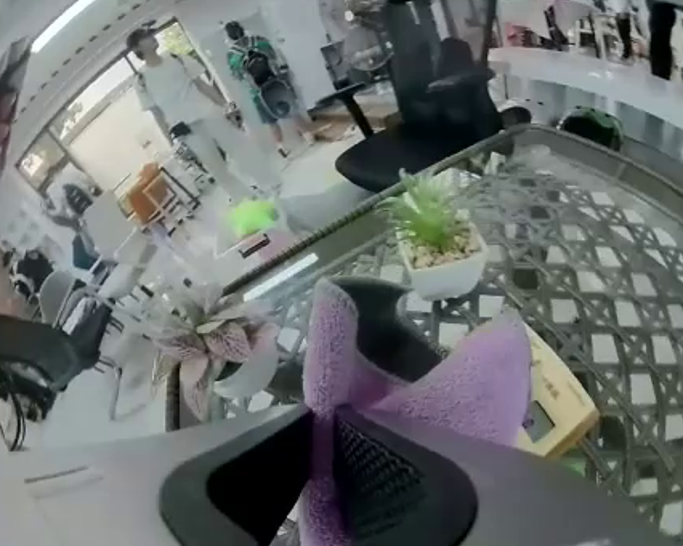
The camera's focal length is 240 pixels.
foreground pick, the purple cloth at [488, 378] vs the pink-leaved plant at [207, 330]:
The purple cloth.
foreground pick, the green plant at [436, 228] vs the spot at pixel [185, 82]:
The green plant at [436, 228].
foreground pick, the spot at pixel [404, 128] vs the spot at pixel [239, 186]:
The spot at pixel [404, 128].
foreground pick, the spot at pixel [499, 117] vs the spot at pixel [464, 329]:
The spot at pixel [464, 329].
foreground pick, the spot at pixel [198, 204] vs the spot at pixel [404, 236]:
The spot at pixel [404, 236].
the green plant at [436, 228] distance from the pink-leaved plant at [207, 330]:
158 mm.
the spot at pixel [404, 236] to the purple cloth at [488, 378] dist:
103 mm.
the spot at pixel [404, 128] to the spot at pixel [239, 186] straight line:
1422 mm.
